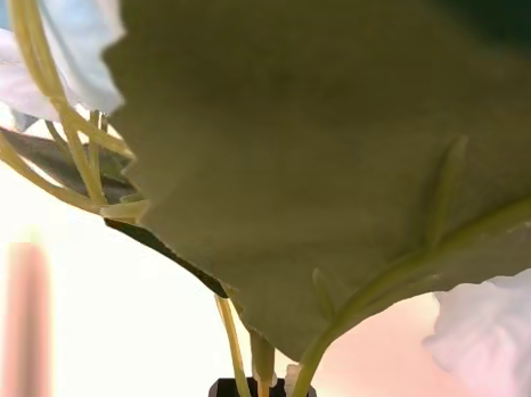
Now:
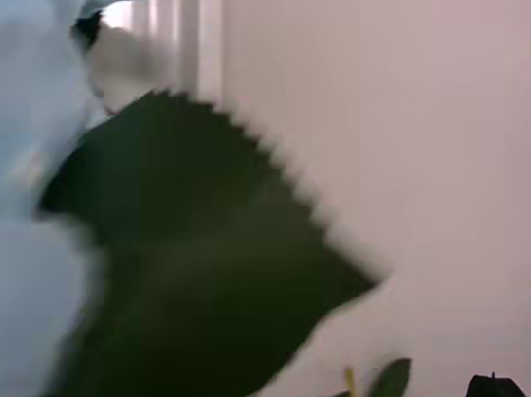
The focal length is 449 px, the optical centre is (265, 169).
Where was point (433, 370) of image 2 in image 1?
out of view
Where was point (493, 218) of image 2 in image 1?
out of view
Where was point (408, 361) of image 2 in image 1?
out of view
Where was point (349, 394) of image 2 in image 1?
out of view
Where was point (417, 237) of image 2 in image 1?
out of view
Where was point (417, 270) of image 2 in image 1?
out of view
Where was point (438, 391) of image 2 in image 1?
out of view
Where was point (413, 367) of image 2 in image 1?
out of view
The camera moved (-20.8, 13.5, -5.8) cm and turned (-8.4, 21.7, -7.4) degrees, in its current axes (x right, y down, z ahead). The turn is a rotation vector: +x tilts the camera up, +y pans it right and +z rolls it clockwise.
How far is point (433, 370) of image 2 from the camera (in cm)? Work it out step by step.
Match in image 1: out of view, so can't triangulate
Estimated depth ≈ 32.5 cm
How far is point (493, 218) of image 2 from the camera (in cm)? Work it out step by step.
Match in image 1: out of view, so can't triangulate
Estimated depth ≈ 35.2 cm
